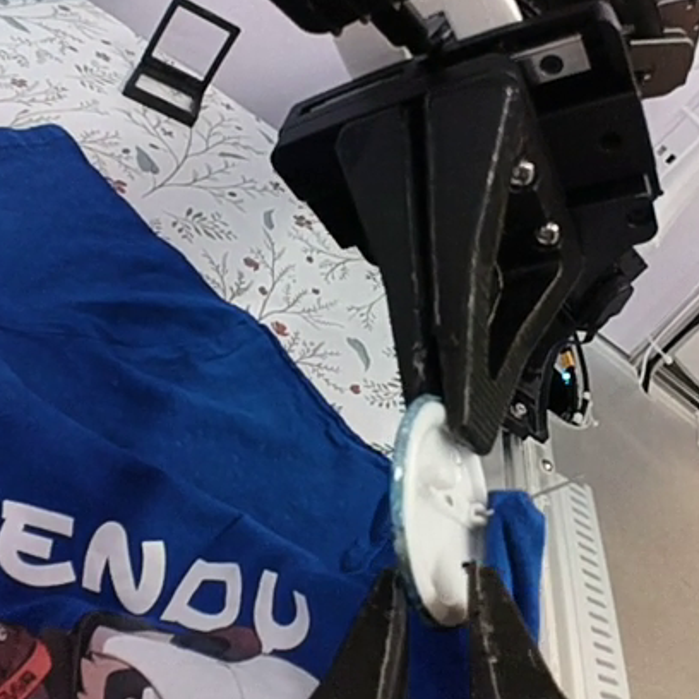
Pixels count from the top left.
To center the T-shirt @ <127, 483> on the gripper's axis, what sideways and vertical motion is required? Shift 105 millimetres to the left and 45 millimetres down.
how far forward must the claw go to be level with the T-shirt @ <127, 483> 64 millimetres from the fingertips.
